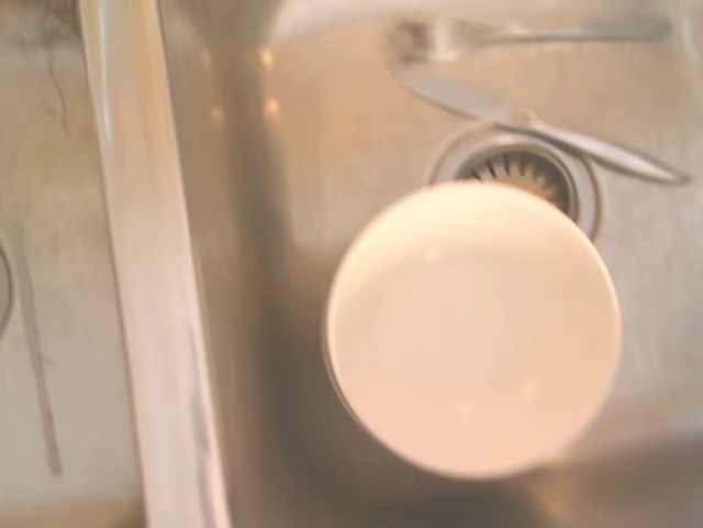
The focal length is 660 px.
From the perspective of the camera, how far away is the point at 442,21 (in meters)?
0.44

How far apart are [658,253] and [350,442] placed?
0.790ft

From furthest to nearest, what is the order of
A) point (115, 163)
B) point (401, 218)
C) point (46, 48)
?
point (46, 48) > point (401, 218) > point (115, 163)

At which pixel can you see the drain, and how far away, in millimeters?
(525, 176), 438 millimeters

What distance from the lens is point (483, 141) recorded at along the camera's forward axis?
1.438 ft

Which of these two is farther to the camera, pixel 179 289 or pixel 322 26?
pixel 322 26

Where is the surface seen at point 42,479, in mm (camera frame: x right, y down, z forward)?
(-202, 134, 421)

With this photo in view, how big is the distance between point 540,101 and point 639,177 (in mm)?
84

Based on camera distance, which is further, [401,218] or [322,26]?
[322,26]

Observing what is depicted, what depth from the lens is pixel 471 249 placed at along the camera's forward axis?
0.35m

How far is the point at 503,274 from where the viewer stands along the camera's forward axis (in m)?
0.36

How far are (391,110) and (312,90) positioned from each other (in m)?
0.05

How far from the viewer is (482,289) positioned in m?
0.36

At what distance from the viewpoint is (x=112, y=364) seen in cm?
42.4

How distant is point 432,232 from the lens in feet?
1.14

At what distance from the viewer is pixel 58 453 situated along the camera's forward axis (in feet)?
1.38

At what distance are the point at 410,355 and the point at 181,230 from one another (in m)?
0.16

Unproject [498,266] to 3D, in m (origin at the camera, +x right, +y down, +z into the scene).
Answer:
(0.074, -0.001, 0.355)
